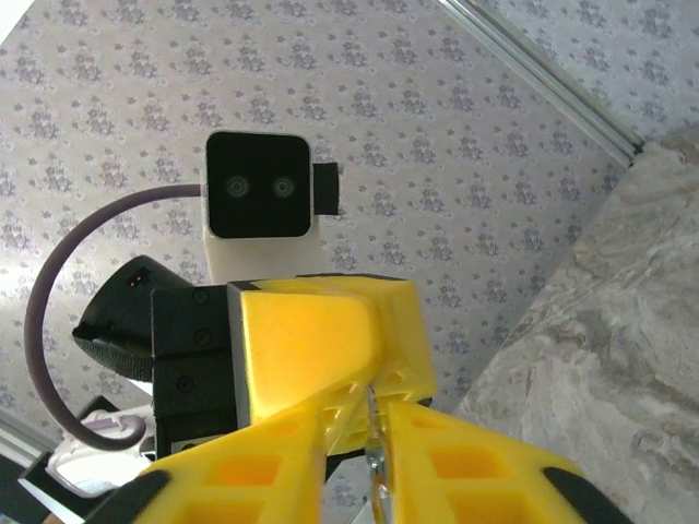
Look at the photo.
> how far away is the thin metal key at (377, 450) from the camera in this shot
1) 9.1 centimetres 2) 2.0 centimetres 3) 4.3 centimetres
1
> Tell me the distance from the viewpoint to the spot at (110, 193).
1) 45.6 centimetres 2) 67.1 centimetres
2
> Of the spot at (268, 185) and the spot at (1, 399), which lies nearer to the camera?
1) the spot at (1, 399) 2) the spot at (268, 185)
2
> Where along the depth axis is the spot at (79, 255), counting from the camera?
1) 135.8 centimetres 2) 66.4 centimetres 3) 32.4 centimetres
2
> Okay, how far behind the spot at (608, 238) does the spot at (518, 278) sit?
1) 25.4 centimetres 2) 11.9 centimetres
2
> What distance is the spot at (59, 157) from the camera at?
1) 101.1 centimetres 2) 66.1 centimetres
2
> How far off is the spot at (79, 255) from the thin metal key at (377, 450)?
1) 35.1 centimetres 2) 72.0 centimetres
2
